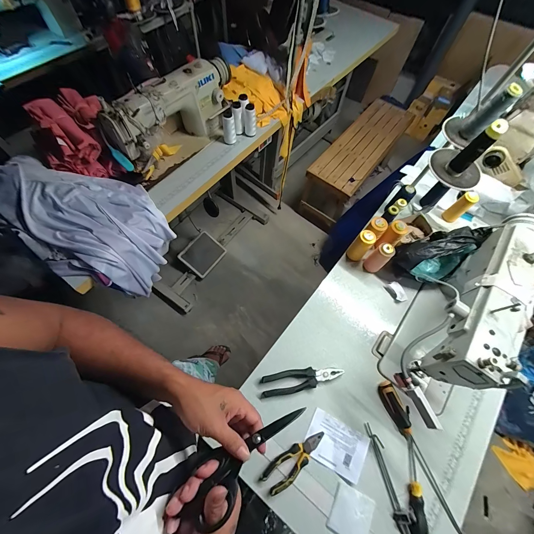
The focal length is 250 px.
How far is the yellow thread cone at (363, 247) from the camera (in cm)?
73.1
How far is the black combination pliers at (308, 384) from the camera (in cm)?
62.5
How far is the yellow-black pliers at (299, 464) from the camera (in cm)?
55.4
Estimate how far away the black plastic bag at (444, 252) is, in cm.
72.8
